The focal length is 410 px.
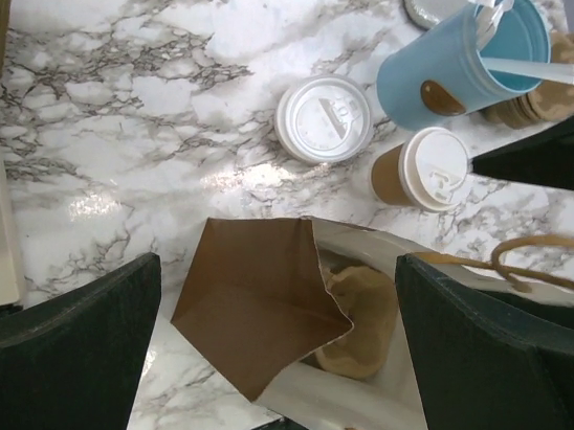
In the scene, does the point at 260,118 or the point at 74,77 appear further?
the point at 260,118

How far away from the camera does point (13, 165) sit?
0.367m

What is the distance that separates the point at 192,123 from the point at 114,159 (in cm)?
8.4

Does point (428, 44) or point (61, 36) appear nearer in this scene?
point (61, 36)

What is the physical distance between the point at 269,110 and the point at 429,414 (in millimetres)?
389

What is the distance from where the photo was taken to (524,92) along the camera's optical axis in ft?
1.264

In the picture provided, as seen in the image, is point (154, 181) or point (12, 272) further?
point (154, 181)

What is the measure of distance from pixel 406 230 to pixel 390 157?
0.115 m

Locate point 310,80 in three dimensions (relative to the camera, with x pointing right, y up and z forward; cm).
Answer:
(2.5, 14.2, 42.9)

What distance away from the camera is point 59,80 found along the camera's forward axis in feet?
1.257

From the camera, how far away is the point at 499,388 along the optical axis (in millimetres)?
74

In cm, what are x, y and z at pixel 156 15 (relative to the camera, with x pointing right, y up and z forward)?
(-13.4, 20.5, 41.8)

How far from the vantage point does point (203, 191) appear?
427mm

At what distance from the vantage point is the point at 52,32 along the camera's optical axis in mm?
383

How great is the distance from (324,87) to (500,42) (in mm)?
201

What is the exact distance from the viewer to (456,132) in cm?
55.3

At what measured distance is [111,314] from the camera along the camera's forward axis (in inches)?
4.27
